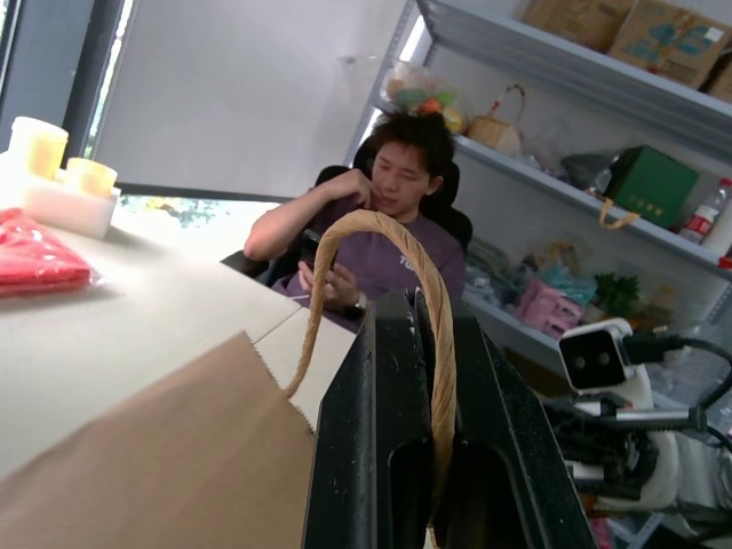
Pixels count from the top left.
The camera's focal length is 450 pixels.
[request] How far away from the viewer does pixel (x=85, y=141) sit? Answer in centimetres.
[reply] It's roughly 87.1 cm from the lens.
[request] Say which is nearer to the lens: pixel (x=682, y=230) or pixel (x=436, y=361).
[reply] Pixel (x=436, y=361) is nearer the lens.
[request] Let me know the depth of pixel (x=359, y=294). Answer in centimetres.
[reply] 100.2 cm from the camera.
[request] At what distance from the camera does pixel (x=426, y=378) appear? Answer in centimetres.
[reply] I'd say 6.6 cm.
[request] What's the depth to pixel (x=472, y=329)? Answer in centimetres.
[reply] Roughly 7.4 cm from the viewpoint.
